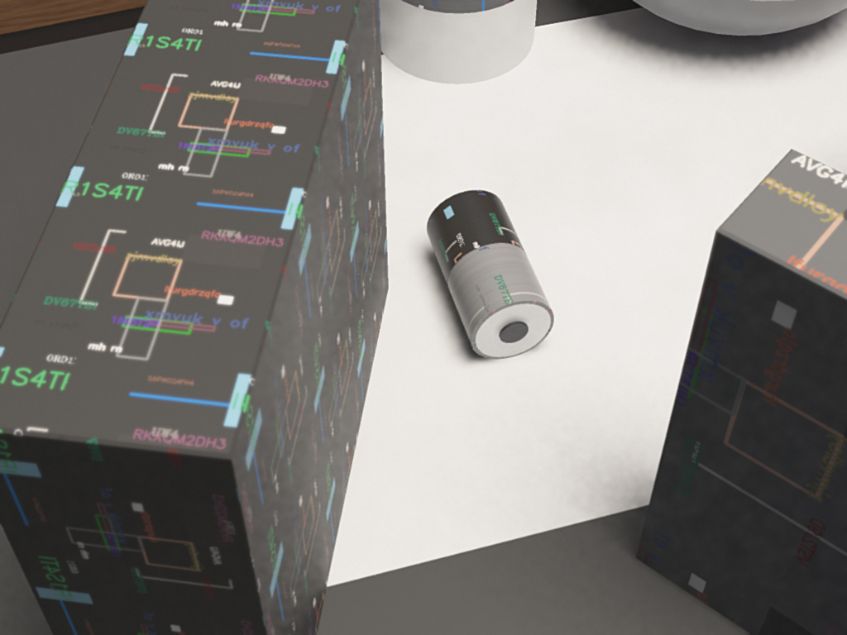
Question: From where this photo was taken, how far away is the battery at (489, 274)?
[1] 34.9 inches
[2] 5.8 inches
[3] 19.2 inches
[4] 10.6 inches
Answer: 3

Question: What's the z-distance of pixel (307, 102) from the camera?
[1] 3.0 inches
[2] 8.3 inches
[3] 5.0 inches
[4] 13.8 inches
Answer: 4

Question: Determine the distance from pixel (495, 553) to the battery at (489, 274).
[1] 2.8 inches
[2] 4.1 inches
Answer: 2

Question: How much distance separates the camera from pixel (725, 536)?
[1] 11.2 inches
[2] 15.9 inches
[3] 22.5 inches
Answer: 2

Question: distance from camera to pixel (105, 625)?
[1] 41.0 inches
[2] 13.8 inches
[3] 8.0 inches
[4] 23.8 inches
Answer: 2

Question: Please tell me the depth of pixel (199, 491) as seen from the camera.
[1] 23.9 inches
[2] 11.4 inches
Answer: 2

